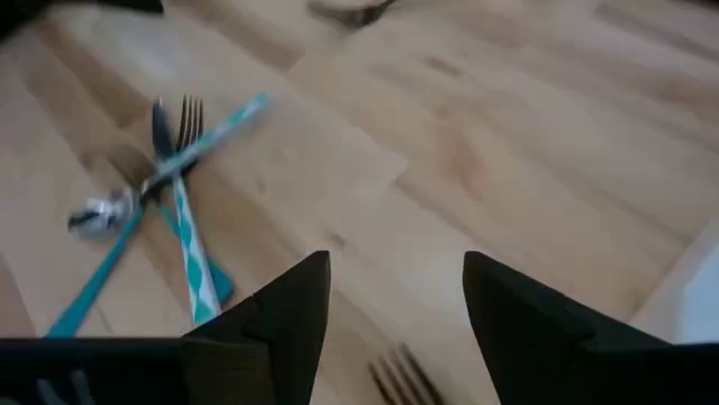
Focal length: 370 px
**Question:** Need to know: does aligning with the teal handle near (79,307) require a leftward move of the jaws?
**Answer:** yes

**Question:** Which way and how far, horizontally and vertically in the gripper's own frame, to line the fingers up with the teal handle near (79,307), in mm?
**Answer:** It's 215mm left and 104mm down.

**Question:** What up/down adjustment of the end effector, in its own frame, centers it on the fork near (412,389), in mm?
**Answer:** Shift 104mm down.

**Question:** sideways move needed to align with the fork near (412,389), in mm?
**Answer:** That's 14mm right.

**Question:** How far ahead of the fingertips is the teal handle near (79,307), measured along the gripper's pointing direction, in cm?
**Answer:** I'd say 11.8cm.

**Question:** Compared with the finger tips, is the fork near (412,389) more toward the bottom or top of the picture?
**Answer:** The fork near (412,389) is nearer the bottom of the picture than the finger tips.

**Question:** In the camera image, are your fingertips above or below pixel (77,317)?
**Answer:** The fingertips appear above pixel (77,317) in the camera image.

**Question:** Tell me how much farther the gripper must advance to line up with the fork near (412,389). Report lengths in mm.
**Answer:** About 49mm, forward only.

